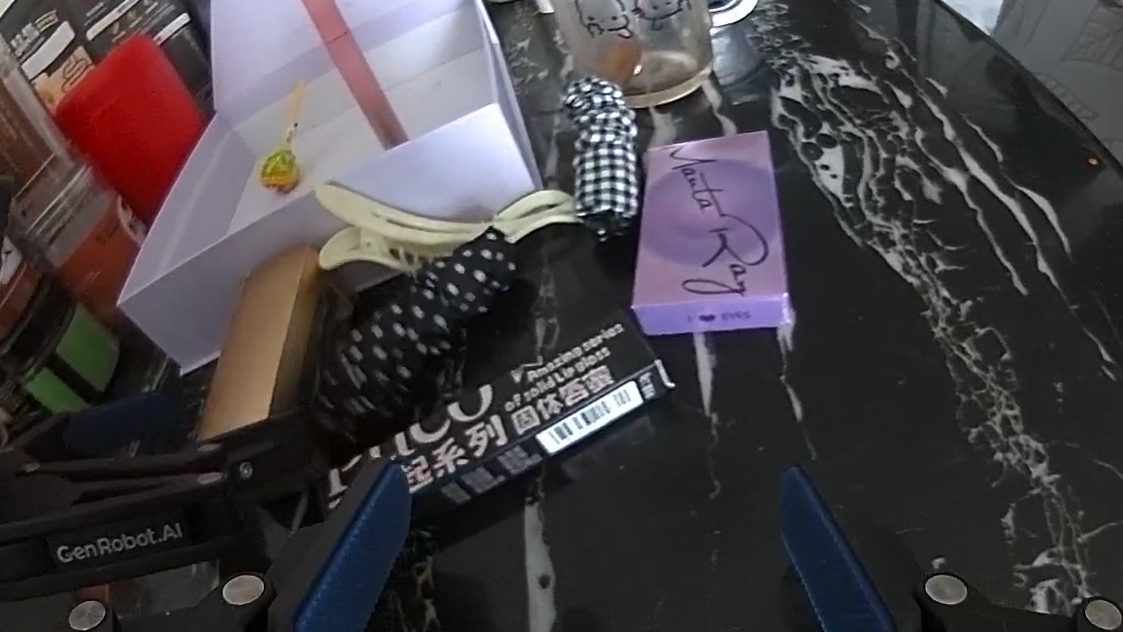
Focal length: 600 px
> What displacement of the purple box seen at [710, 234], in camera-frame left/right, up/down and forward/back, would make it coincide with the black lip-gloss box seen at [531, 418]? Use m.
Left by 0.059 m / down by 0.057 m / back by 0.031 m.
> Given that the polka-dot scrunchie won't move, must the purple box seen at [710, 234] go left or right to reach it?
Left.
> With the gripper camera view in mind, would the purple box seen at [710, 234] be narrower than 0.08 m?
Yes.
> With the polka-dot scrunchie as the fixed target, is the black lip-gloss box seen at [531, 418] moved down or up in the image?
Up.
